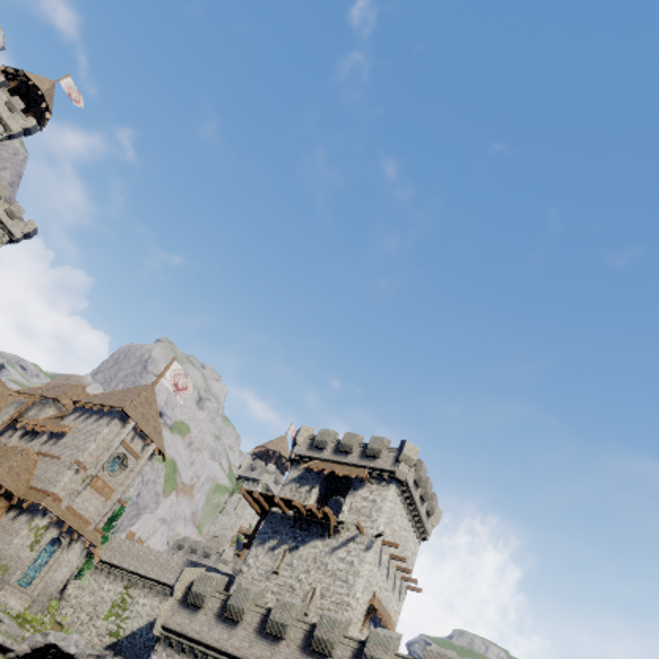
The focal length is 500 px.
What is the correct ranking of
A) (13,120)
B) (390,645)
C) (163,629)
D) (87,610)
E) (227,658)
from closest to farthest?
(390,645) → (227,658) → (163,629) → (87,610) → (13,120)

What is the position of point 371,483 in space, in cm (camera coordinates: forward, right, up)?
(4012, 345, -1237)

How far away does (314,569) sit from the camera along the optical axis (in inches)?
1439

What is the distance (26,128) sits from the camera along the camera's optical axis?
63713 mm

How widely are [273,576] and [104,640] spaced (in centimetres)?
2115

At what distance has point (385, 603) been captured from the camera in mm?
38444

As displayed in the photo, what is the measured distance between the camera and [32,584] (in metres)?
37.9

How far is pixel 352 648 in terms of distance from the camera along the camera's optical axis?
2639 centimetres

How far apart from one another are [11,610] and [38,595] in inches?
75.1

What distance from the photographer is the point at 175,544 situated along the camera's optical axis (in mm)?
75268

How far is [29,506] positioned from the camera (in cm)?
3863

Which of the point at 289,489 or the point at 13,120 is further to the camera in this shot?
the point at 13,120

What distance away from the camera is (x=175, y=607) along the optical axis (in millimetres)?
31628

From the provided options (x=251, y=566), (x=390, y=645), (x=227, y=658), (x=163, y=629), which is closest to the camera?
(x=390, y=645)

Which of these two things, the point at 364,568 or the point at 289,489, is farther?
the point at 289,489

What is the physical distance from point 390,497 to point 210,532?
50273mm

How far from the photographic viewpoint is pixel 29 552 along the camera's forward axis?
3711 cm

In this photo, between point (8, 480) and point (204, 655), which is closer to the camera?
point (204, 655)

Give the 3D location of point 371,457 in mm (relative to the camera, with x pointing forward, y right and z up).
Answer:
(41573, 3570, -10715)

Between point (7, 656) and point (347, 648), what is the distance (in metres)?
23.5

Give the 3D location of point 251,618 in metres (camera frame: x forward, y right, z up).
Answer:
(29.45, -4.47, -16.91)

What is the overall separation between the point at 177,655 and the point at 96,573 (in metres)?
27.8

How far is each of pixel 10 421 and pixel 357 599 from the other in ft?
112
